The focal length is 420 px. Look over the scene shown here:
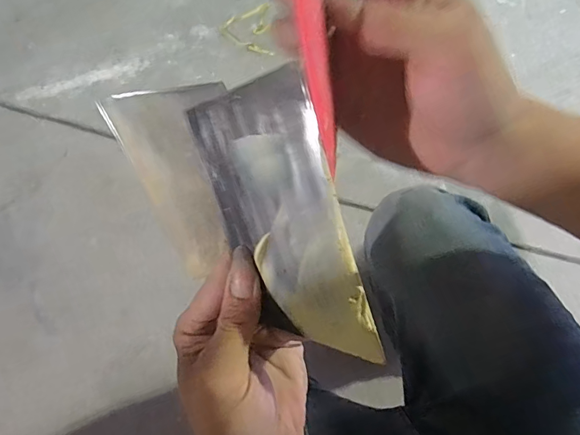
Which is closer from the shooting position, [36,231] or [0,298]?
[0,298]

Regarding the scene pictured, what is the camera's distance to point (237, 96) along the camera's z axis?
208 mm

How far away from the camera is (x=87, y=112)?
1.102 m

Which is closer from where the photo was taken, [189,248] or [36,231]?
[189,248]

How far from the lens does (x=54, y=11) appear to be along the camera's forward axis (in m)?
1.228

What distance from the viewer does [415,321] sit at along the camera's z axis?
1.280 feet

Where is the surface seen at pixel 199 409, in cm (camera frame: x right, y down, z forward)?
(-4.8, 10.1, 22.4)

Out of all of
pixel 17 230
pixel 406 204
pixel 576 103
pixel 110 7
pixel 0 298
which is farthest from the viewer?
pixel 110 7

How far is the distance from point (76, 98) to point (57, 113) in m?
0.061

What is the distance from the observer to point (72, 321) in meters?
0.837

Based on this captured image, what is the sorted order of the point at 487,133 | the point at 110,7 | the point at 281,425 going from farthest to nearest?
the point at 110,7
the point at 281,425
the point at 487,133

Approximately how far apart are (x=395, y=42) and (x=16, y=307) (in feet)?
2.953

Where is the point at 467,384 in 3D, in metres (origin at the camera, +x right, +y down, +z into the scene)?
(0.162, 0.152, 0.385)

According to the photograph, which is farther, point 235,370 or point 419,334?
point 419,334

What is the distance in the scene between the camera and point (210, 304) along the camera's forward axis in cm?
24.5

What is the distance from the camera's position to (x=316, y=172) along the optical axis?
196 millimetres

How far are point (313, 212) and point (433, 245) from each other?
0.661ft

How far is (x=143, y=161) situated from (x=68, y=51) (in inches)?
45.00

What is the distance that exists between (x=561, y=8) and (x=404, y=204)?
1.180 metres

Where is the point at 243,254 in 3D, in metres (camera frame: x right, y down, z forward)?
(-0.025, 0.021, 0.233)

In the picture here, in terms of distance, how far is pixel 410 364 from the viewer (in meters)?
0.429

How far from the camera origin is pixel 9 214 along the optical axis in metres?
0.967

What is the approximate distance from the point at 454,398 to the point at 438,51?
0.330m
